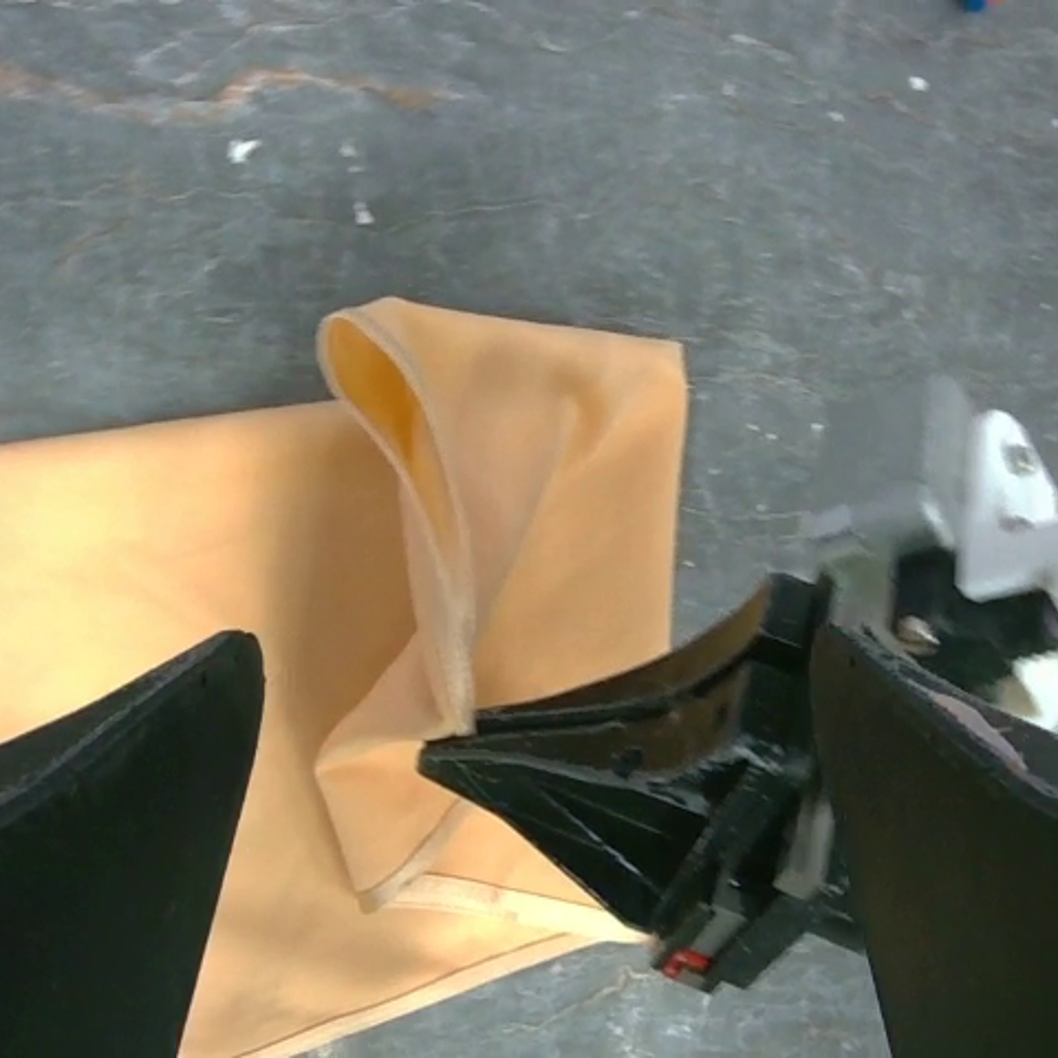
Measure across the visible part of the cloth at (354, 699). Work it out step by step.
Actual span ≈ 24.3 cm
Edges: (256, 410), (454, 993)
Span in the image = sqrt((454 - 256)^2 + (993 - 410)^2) = 616 px
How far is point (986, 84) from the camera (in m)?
0.480
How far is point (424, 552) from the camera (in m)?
0.264
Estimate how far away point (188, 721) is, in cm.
11.7
